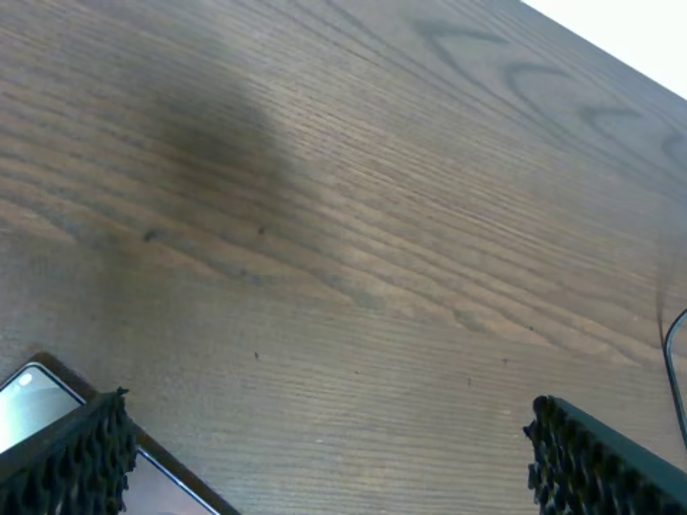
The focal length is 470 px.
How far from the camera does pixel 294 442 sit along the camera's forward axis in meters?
0.261

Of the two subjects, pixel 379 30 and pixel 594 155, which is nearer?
pixel 379 30

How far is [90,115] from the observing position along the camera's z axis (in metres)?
0.256

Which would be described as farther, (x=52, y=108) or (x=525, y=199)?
(x=525, y=199)

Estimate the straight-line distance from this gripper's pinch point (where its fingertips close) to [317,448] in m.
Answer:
0.188

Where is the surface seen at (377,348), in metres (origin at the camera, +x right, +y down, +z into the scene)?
(0.022, 0.058, 0.300)

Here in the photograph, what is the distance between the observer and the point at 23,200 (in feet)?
0.756

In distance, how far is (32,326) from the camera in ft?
0.720

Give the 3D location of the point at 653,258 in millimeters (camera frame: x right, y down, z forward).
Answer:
(316, 1, 470)

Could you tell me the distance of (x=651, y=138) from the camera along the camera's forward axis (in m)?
0.531

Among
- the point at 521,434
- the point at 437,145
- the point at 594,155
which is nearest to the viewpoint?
the point at 521,434

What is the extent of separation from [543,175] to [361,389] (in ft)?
0.878

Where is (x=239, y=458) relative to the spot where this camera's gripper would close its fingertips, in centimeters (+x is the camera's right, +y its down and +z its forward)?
(-5.4, 7.3, 15.1)

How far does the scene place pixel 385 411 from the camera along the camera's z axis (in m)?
0.291

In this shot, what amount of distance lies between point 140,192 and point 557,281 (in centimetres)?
33.0

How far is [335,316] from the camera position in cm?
29.2

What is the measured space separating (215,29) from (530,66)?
31.1cm

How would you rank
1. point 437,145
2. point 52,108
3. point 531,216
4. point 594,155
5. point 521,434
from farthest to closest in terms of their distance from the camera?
1. point 594,155
2. point 531,216
3. point 437,145
4. point 521,434
5. point 52,108

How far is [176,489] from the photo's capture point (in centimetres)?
22.9

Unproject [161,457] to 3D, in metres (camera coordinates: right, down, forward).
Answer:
(-0.090, 0.099, 0.230)

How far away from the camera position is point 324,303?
29.1cm

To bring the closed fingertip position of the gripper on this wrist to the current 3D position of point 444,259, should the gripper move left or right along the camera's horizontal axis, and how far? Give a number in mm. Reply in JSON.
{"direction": "right", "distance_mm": 75}

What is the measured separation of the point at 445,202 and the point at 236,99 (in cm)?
17.0

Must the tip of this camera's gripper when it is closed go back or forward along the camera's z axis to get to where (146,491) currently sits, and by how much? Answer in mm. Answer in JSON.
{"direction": "forward", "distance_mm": 128}

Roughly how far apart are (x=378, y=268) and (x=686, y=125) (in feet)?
1.685

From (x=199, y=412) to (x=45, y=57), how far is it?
8.26 inches
